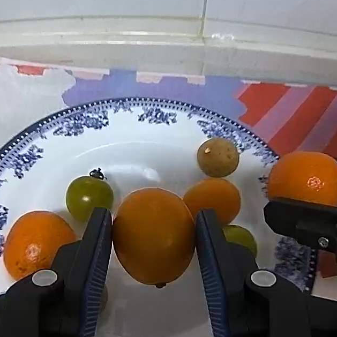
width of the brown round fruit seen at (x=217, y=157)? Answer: 2.8 centimeters
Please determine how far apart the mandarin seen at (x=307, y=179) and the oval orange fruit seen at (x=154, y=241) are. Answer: 8.1 centimeters
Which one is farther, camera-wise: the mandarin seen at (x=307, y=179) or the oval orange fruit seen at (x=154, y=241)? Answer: the mandarin
